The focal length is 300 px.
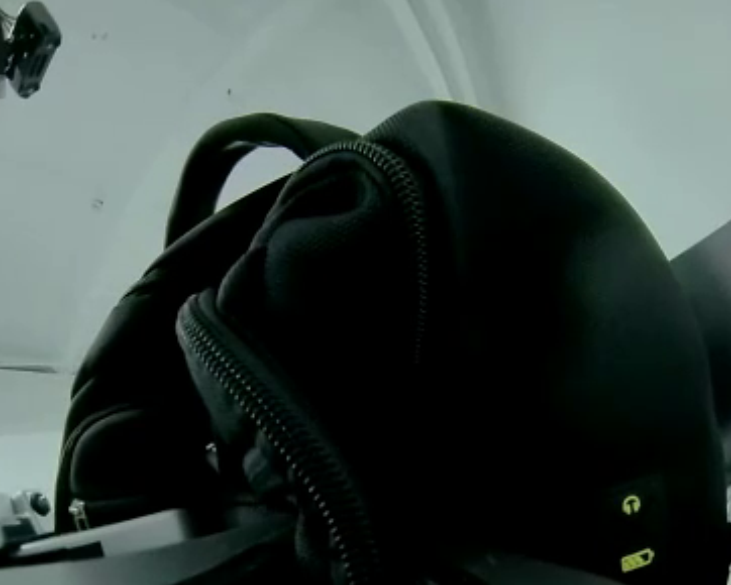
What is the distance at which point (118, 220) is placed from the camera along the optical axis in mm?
2121

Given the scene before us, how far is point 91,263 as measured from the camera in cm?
223.0

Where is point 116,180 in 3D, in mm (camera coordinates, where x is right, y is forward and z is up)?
(-1784, 1882, 938)

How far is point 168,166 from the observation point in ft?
6.680

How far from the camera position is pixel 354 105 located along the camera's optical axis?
2.352 meters

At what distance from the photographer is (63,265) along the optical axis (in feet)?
6.746

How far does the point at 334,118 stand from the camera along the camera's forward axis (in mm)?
2384

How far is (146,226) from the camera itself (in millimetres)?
2323

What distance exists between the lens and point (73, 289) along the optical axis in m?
2.280

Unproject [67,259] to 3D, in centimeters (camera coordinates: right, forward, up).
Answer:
(-255.9, 204.6, 46.2)

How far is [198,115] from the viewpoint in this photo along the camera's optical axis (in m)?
1.869

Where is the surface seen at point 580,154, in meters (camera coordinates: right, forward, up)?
(1.243, 1.621, 0.866)
